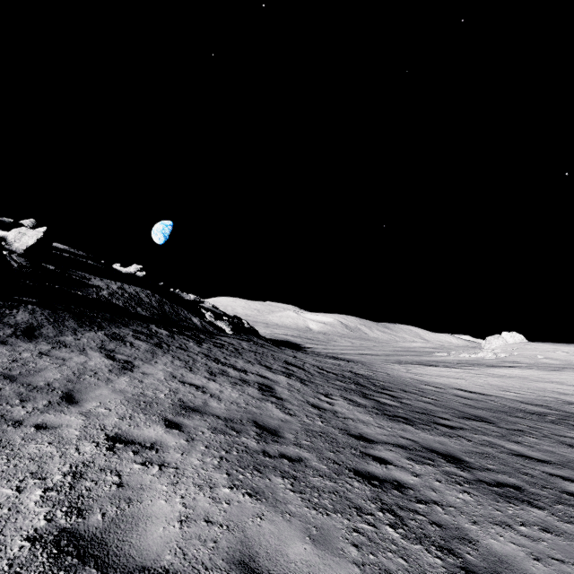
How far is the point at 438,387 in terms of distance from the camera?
17.6 m

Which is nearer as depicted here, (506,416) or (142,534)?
(142,534)

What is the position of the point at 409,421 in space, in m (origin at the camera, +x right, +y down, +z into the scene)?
(3.83, 4.22, 8.98)

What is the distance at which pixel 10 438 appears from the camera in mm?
4262

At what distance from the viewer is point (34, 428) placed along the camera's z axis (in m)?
4.64

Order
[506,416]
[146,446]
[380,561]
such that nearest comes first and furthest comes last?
[380,561]
[146,446]
[506,416]

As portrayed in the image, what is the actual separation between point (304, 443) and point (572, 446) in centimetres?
875

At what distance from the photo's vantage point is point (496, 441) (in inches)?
323

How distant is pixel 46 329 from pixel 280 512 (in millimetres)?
11675

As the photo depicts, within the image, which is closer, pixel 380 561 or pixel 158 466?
pixel 380 561

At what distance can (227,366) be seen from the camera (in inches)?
482

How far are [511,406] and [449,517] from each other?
13.4 meters

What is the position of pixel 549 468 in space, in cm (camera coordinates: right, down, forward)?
(600, 416, 657)

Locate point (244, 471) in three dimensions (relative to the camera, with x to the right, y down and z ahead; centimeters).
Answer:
(-63, 273, 425)

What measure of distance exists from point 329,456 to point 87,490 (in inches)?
153

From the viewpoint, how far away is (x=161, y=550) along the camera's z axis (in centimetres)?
270

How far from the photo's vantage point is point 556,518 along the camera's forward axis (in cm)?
433

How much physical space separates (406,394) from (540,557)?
10.9m

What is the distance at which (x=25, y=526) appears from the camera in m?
2.77

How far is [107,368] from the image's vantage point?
8.50m

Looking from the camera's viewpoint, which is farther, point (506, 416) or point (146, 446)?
point (506, 416)

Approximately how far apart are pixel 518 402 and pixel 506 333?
37254 mm

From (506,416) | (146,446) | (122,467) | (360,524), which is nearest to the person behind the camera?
(360,524)
